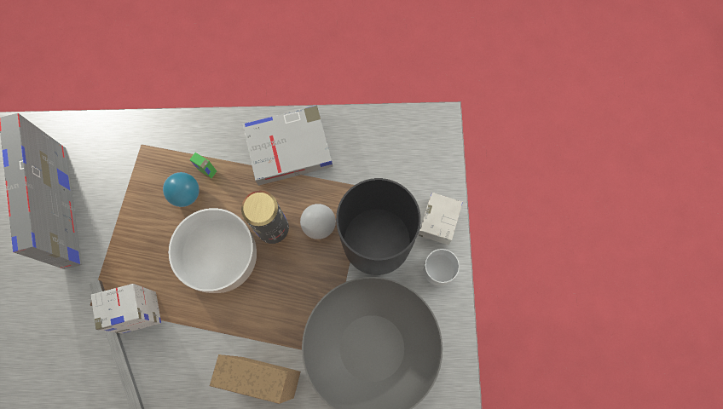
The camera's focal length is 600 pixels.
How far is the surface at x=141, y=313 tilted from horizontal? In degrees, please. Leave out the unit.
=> 89
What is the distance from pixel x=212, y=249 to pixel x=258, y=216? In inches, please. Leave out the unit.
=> 6.5
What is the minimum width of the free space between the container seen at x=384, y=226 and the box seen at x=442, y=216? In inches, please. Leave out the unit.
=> 0.5
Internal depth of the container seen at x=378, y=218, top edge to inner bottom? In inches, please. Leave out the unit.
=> 5.9
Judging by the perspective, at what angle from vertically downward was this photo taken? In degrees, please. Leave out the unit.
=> 15
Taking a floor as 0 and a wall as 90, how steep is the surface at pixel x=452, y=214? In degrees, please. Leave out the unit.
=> 0
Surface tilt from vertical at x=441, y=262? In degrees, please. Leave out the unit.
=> 90
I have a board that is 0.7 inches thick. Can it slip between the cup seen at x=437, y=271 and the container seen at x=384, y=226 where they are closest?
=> Yes.
